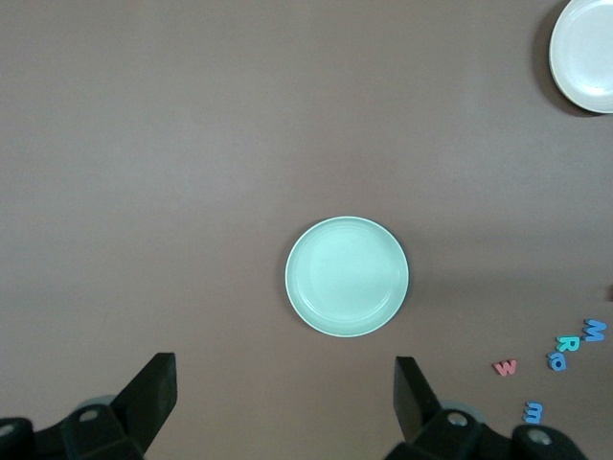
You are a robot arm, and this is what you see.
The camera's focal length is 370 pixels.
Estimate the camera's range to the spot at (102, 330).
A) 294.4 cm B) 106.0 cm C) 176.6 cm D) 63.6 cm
D)

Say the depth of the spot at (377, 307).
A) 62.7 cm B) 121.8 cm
A)

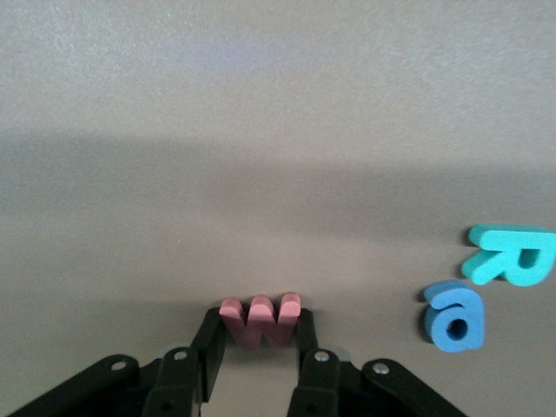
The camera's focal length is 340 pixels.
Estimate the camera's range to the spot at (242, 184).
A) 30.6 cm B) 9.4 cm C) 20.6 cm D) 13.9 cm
D)

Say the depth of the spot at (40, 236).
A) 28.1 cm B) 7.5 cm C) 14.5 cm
C)

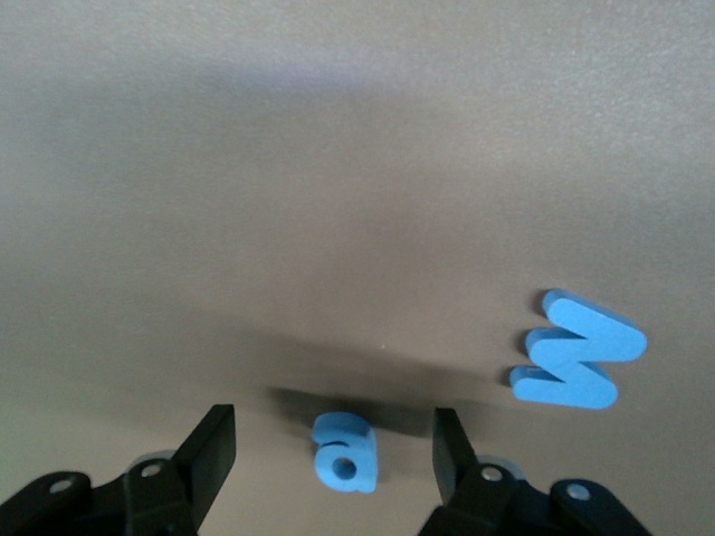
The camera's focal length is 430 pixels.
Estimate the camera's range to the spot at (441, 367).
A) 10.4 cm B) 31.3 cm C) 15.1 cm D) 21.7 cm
C)

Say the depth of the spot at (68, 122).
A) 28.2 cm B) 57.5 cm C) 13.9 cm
C)

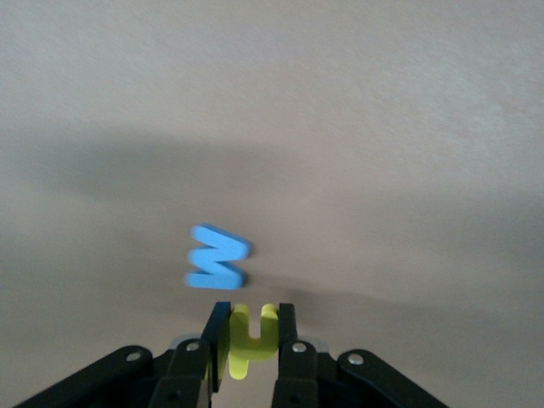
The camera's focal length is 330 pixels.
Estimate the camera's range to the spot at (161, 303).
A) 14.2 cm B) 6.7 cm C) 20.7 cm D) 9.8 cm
C)

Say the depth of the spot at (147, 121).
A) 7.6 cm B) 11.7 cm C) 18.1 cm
C)

